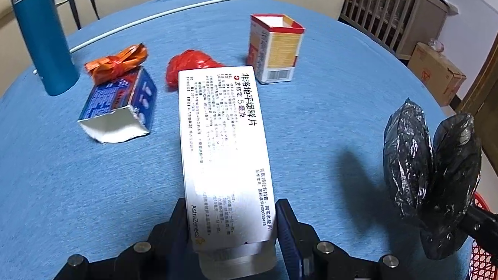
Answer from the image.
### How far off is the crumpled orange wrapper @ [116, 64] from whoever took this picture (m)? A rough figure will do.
0.20 m

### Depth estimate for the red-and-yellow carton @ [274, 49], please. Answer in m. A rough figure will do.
0.24 m

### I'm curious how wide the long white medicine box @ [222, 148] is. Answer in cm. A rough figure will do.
4 cm

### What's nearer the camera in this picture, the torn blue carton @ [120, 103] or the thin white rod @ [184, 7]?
the torn blue carton

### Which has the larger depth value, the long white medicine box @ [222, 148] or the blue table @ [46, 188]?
the blue table

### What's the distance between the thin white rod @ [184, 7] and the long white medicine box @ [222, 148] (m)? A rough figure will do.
0.49 m

